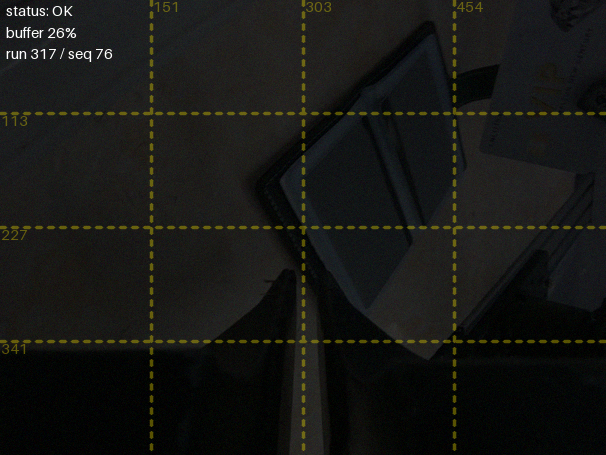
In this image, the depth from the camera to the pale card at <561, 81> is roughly 19.2cm.
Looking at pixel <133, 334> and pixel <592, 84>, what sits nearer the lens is pixel <133, 334>.
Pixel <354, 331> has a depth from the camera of 9.0cm.
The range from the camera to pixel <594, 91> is 18.2cm.
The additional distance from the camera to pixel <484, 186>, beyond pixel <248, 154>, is 16.0cm.
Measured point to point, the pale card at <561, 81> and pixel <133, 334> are 21.6cm apart.
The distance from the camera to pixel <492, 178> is 33.5cm.
